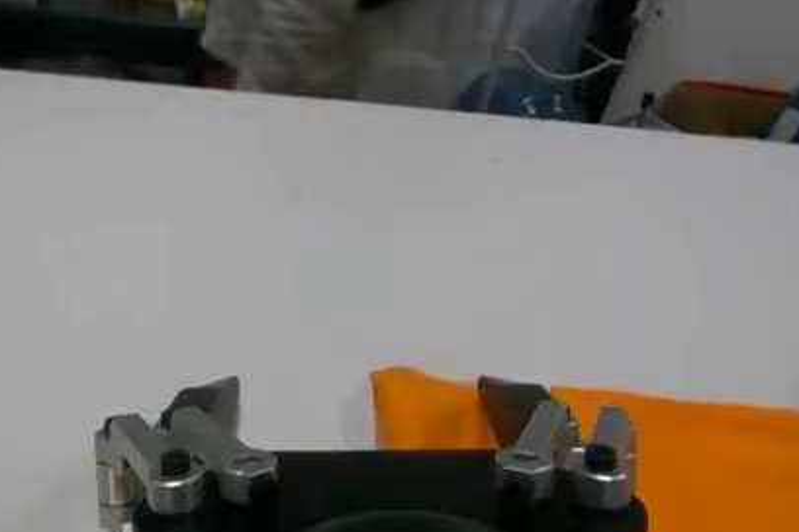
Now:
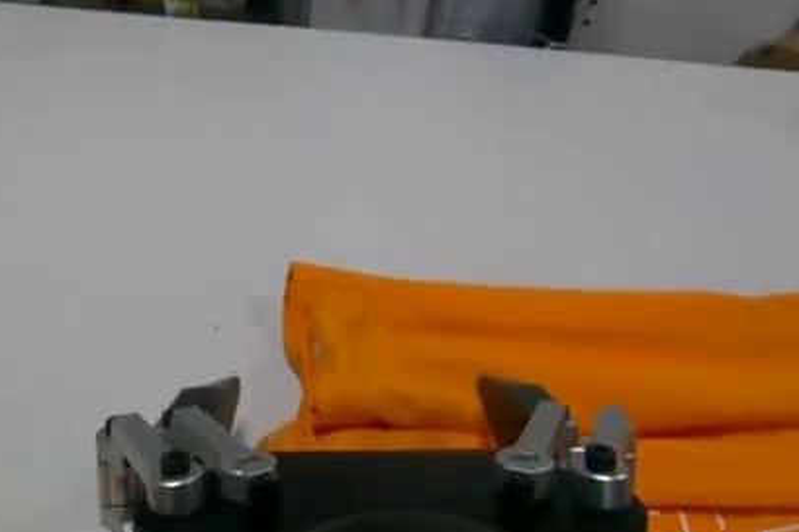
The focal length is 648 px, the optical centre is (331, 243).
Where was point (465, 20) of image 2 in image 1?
[512, 29]
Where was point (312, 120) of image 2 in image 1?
[402, 305]
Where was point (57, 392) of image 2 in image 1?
out of view
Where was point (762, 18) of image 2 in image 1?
out of view
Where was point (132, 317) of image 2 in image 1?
out of view
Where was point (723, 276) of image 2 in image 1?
out of view
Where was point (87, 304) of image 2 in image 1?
out of view
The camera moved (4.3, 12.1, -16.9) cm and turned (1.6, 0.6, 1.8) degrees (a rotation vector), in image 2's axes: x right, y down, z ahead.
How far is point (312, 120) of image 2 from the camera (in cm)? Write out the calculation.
In image 1: (402, 305)
Lens distortion: small
Without the rotation = (402, 305) rotated by (-1.6, -0.6, -1.8) degrees = (398, 321)
Disparity in y = 321 - 120 = 201 px
Pixels from centre = 321 - 243 = 78 px
Depth = (focal length · move down - pixels from centre · move ahead) / disparity = (648 · 12.1 - 78 · (-16.9)) / 201 = (7840.8 - (-1318.2)) / 201 = 9159 / 201 = 45.6 cm
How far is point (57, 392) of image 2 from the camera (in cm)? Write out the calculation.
In image 1: out of view, so can't triangulate
Depth by eye ≈ 23.7 cm
